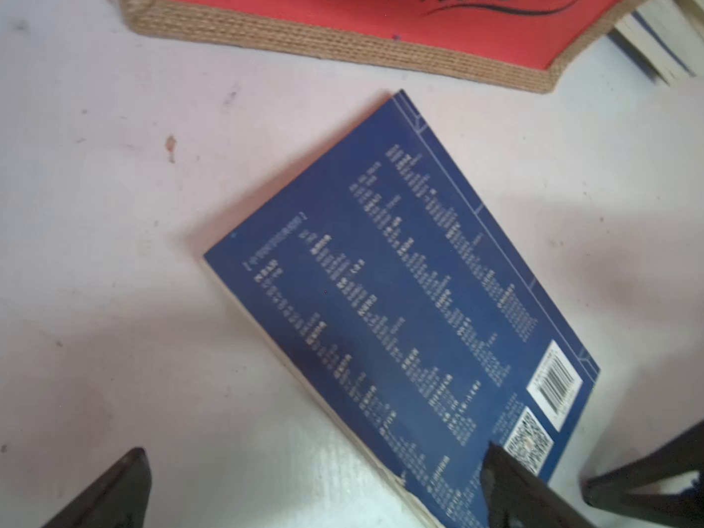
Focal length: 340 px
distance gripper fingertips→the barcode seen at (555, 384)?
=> roughly 0.158m
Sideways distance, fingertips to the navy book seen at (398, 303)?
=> Approximately 0.040m right.
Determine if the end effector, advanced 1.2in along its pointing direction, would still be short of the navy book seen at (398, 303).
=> yes
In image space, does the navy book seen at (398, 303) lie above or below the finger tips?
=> The navy book seen at (398, 303) appears above the finger tips in the shot.
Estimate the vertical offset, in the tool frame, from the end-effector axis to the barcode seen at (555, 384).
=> The gripper should go 0.042m down.
